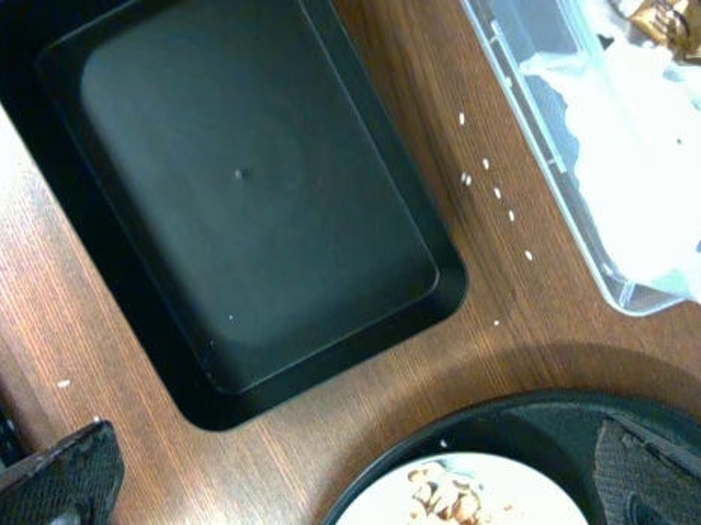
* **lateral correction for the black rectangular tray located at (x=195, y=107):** Left.
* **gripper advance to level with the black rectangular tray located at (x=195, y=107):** 10 inches.
